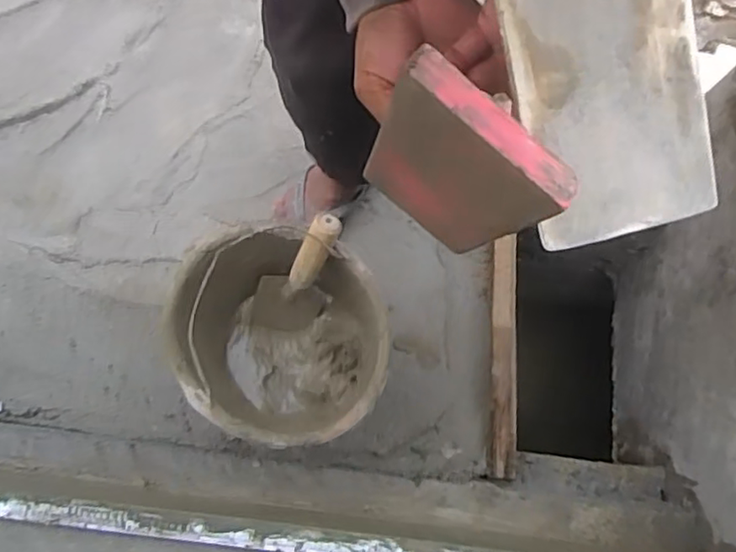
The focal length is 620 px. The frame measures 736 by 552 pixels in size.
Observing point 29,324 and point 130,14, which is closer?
point 29,324

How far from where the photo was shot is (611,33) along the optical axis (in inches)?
11.46

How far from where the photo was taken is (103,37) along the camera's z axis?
106.7cm

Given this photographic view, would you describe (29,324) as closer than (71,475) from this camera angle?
No

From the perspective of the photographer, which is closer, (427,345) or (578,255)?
(427,345)

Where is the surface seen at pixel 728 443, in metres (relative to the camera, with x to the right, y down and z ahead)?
(0.456, 0.211, 0.784)

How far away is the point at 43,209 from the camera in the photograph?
975 millimetres

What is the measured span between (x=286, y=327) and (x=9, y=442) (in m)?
0.41

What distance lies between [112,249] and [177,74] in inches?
12.85

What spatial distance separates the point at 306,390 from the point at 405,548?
31.7 cm

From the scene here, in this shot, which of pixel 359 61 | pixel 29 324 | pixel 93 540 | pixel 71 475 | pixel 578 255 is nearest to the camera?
pixel 359 61

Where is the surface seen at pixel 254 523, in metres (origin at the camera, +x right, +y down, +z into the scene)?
(-0.115, 0.250, 0.623)

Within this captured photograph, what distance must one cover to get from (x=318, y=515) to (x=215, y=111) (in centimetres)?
66.3

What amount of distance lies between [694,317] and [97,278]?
889 millimetres

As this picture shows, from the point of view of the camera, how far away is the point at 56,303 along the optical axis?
3.069 ft

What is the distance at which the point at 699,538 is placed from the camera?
805 millimetres

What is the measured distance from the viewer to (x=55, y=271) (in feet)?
3.10

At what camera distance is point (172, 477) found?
831mm

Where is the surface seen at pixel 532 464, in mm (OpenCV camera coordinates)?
(247, 284, 934)

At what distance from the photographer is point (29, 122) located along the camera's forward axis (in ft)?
3.33

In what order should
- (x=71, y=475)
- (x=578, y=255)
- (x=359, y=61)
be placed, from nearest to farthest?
1. (x=359, y=61)
2. (x=71, y=475)
3. (x=578, y=255)

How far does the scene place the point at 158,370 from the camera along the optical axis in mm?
923

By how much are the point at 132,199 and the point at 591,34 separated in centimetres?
85.4
